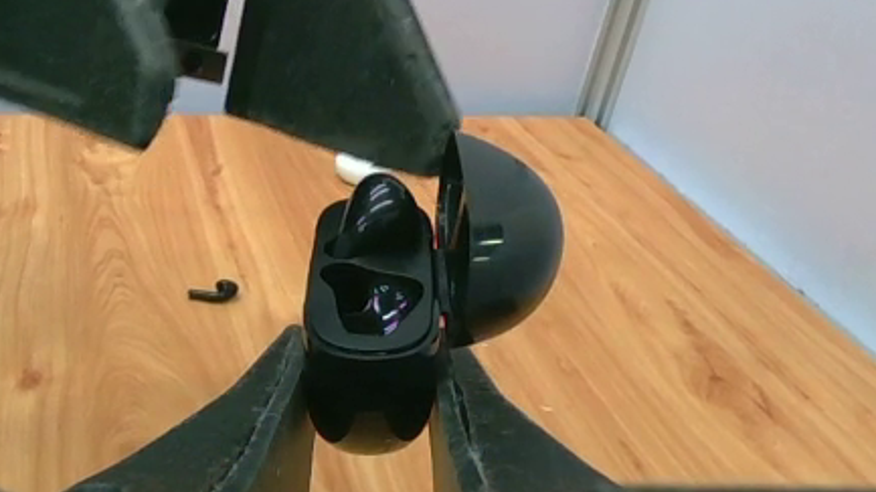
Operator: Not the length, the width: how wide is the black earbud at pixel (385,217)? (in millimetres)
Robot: 13 millimetres
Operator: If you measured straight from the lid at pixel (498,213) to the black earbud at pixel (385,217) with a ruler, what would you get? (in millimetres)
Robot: 22 millimetres
